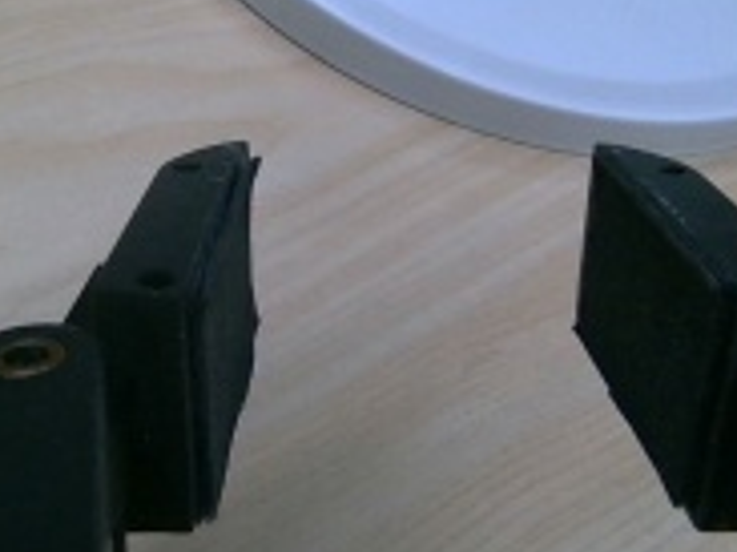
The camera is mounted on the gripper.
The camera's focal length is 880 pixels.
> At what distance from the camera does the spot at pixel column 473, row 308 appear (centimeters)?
16.3 cm
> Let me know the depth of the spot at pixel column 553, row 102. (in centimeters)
17.7 cm
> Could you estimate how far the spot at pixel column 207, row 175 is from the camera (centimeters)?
9.8 cm
